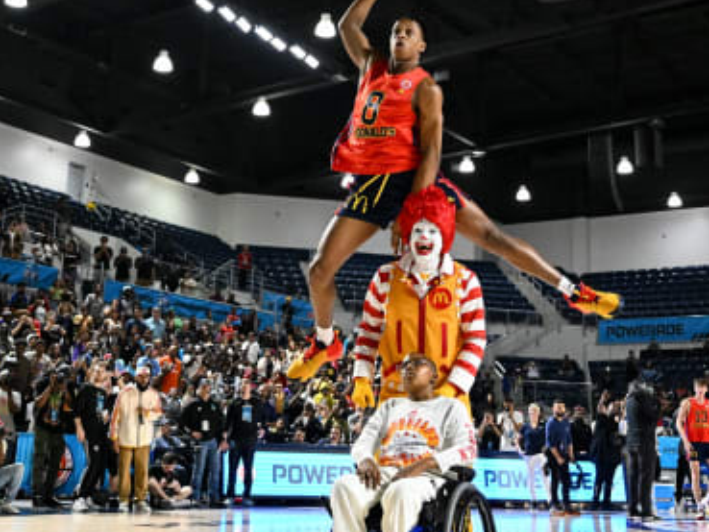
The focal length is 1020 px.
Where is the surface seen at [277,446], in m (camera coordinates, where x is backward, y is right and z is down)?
(-14.47, -1.07, 2.51)

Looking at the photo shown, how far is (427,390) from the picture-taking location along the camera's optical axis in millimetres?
4879

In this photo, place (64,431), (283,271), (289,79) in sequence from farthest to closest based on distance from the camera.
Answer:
(283,271) → (289,79) → (64,431)

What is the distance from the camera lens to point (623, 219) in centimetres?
3085

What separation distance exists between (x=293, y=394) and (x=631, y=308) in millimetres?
13787

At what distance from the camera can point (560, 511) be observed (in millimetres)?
14595

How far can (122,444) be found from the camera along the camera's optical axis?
1213 cm

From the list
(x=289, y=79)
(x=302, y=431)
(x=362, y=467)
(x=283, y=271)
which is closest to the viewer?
(x=362, y=467)

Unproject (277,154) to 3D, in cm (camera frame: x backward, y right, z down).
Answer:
(-2843, -214, -311)

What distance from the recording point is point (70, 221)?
2318cm

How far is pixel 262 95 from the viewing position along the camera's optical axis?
68.5 ft

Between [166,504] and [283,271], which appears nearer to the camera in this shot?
[166,504]

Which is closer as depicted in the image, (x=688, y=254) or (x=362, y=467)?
(x=362, y=467)

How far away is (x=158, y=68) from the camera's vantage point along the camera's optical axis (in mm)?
18459

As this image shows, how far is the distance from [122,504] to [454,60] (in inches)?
519

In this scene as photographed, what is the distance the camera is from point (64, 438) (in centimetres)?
1229

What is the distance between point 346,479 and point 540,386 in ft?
62.5

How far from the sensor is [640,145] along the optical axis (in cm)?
2119

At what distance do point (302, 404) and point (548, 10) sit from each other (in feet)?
29.4

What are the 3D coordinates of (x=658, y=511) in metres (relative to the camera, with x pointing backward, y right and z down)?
(-15.41, 4.50, 3.63)

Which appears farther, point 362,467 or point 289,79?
point 289,79

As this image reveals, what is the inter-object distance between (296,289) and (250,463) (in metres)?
14.4

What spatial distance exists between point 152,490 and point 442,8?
37.0 feet
